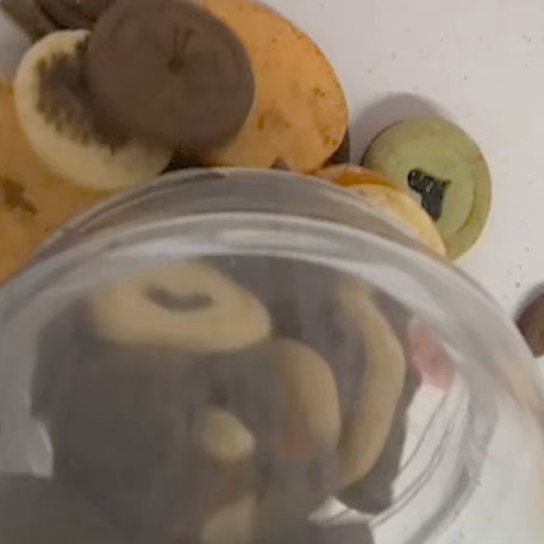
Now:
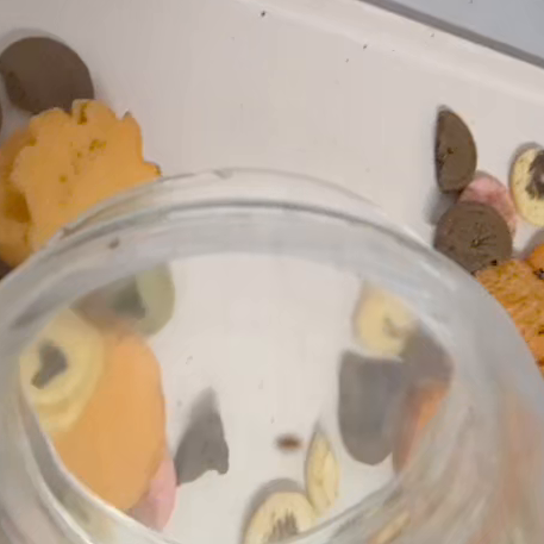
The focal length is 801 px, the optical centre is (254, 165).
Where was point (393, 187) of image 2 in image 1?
out of view
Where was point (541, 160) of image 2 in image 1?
out of view
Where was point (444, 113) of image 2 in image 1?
out of view
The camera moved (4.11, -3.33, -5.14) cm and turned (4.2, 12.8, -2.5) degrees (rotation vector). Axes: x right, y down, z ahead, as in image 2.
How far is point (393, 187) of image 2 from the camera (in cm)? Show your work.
Same point in image 1: out of view, so can't triangulate
Estimated depth ≈ 29.9 cm
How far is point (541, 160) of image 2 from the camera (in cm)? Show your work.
Same point in image 1: out of view, so can't triangulate
Estimated depth ≈ 33.7 cm
